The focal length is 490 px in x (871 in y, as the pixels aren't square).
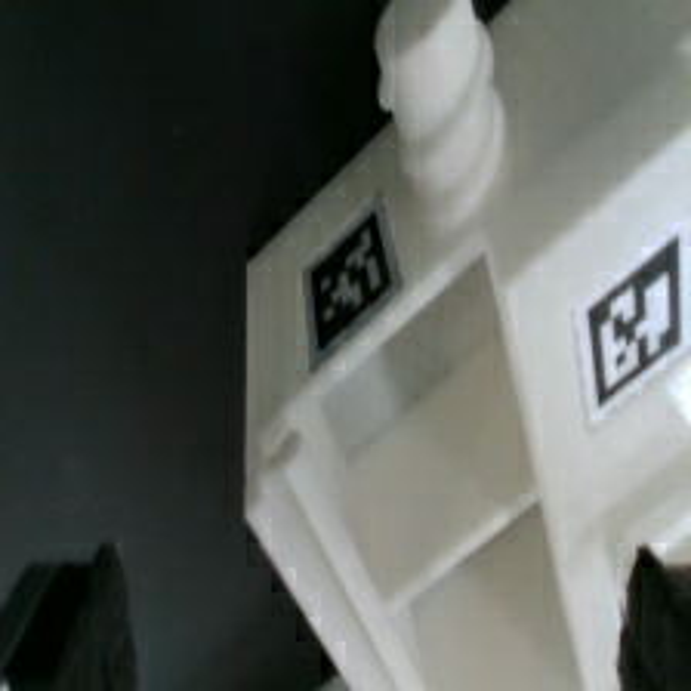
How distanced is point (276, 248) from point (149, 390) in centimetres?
5.4

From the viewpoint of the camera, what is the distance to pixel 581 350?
106 mm

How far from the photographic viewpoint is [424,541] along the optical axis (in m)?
0.15

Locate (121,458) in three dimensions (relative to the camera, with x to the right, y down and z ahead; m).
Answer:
(-0.080, 0.023, 0.171)

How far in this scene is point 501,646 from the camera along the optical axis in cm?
19.7

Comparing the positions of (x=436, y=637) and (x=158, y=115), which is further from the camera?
(x=436, y=637)

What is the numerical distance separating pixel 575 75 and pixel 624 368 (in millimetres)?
39

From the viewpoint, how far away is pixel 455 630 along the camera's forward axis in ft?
0.68

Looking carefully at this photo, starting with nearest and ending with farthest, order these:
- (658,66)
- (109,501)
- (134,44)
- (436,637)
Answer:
(658,66), (134,44), (109,501), (436,637)

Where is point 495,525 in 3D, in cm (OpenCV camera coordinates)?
(4.4, 3.2, 14.7)

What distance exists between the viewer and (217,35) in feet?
0.41

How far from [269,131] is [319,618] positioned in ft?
0.25

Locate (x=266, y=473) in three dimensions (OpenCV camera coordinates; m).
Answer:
(-0.019, 0.017, 0.109)

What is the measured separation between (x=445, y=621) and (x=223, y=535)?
0.10 meters

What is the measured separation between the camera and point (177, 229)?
0.471 ft

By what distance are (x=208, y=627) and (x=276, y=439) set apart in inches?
4.97

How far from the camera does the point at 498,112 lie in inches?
4.31

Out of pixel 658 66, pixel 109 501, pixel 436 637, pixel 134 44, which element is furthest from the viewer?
pixel 436 637

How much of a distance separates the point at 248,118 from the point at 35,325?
75 mm

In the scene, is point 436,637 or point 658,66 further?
point 436,637

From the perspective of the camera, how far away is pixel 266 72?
0.433ft

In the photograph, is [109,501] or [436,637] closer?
[109,501]

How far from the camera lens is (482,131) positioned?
0.345ft
